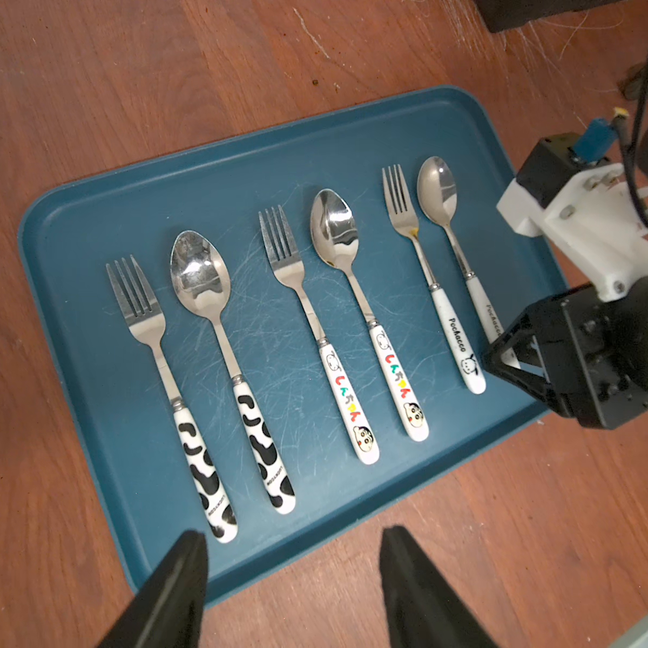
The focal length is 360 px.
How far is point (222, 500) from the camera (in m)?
0.222
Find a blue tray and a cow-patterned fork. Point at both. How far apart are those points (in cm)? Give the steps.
Blue tray: at (119, 212), depth ≈ 25.2 cm
Cow-patterned fork: at (137, 302), depth ≈ 24.0 cm
Offset across the image ≈ 6.2 cm
Depth offset = 25.2 - 24.0 = 1.2 cm
Total distance = √(offset across the image² + depth offset²) = √(6.2² + 1.2²) = 6.3 cm
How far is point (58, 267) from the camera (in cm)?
23.9
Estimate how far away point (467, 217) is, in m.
0.303
